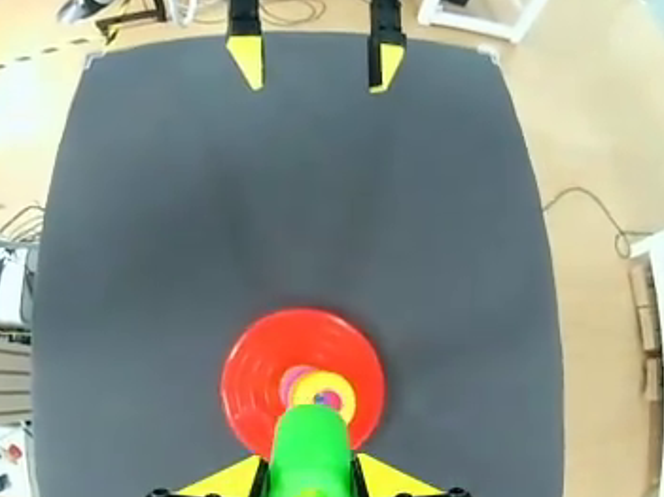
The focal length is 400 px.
between the point at (48, 42) and the point at (596, 411) which is further from camera
Reply in plain English.
I think the point at (48, 42).

depth of the point at (106, 163)
Reply in plain English.
It's about 0.47 metres away.

What's the camera depth reading for the point at (394, 127)? Reply in plain English.
Around 0.52 metres.

How long would a straight line from the point at (587, 169) to the point at (48, 42) be? Reply in plain English.
About 2.74 metres, straight-line.

Estimate the distance that separates the point at (596, 411) and the point at (394, 127). Reply in plain English.
About 1.28 metres, straight-line.

Say the depth of the point at (632, 335). Reply in plain English.
Approximately 1.23 metres.

Looking at this photo, what's the depth of the point at (587, 169)? Reply in plain English.
It's about 1.46 metres away.

